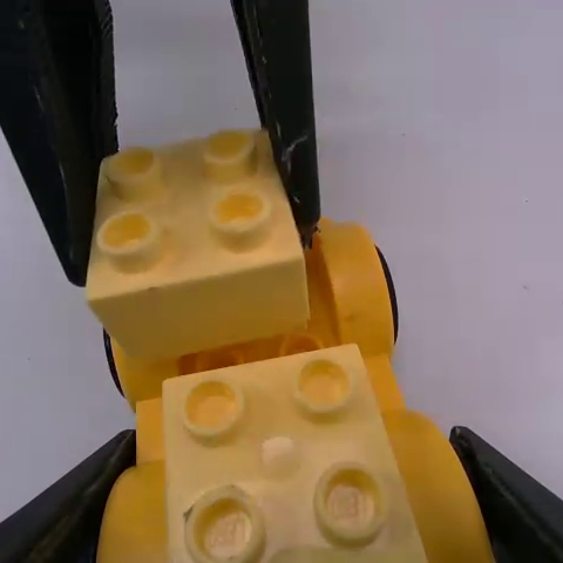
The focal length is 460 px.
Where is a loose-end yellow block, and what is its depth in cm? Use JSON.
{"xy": [192, 252], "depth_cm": 6.8}
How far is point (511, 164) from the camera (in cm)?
15.5
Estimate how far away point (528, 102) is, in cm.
17.5
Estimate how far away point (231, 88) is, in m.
0.188
